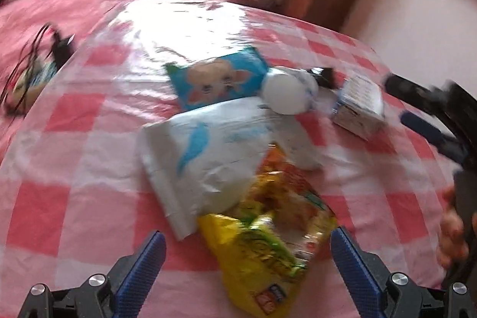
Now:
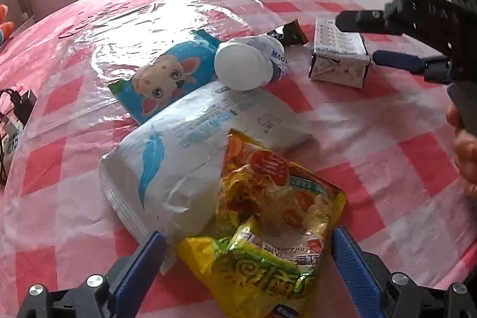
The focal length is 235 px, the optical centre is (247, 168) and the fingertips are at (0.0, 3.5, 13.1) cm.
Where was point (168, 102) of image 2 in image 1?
[214, 100]
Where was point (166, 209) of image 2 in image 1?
[200, 186]
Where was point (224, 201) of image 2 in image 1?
[254, 193]
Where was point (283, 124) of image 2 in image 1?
[303, 151]
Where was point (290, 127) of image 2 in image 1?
[308, 154]
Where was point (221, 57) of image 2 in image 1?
[273, 82]
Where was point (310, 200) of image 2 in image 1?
[314, 213]
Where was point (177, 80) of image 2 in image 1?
[226, 85]
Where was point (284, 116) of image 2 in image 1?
[305, 145]
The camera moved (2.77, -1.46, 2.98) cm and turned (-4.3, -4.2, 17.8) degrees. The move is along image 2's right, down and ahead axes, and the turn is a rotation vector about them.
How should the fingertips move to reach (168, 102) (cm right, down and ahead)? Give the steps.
In image 1: (214, 100)
Lens distortion: too large to triangulate
Estimated depth ~ 17.5 cm
Right of the camera ~ -6.3 cm
Down from the camera ~ -5.3 cm
From the fingertips = (right, down, depth) - fingertips = (-6.3, -5.3, 17.5) - (0.0, 3.5, 13.1) = (-6.3, -8.8, 4.4) cm
If I closed now, would that point be between the fingertips? no
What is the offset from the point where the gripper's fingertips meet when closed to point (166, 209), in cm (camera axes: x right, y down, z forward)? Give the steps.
In image 1: (200, 186)
Lens distortion: small
With the camera's turn undone = (200, 186) rotated by (4.3, 4.2, -17.8) degrees = (223, 179)
Disparity in x = 223 - 166 = 57 px
Pixels from centre = 223 - 247 = -24 px
Depth = (focal length * move right - pixels from centre * move ahead) / disparity = (235 * 2.77 - (-24) * 2.98) / 57 = (650.95 - (-71.52)) / 57 = 722.47 / 57 = 12.7 cm
Right of the camera ~ -4.7 cm
Down from the camera ~ 2.3 cm
From the fingertips = (right, down, depth) - fingertips = (-4.7, 2.3, 12.7) - (0.0, 3.5, 13.1) = (-4.7, -1.2, -0.4) cm
If I closed now, would that point be between the fingertips? maybe
